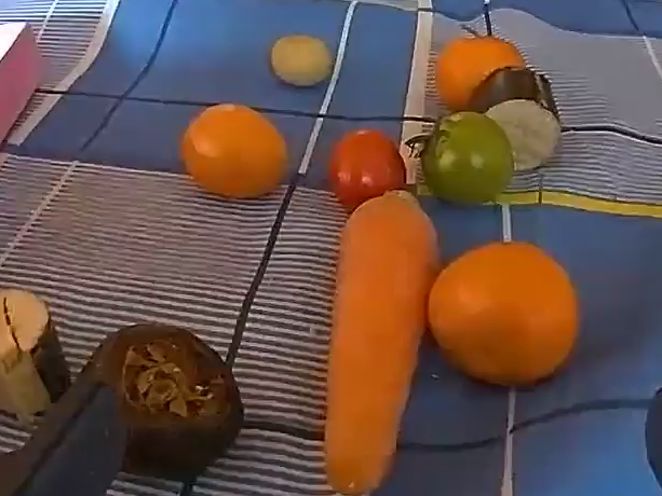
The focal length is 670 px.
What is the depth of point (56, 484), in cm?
7.7
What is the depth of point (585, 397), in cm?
17.2
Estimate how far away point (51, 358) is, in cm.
15.8
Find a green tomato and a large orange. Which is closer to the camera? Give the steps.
Green tomato: at (464, 160), depth ≈ 23.0 cm
Large orange: at (501, 311), depth ≈ 16.6 cm
Depths: 16.6 < 23.0
Closer: large orange
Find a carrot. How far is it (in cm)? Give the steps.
Position in the image: (387, 257)
Edge pixels: (332, 338), (418, 346)
Apparent size = √((418 - 332)² + (346 - 338)²) = 86 px
Actual size ≈ 2.3 cm
Distance = focal length × actual size / apparent size = 670 × 2.3 / 86 = 17.9 cm
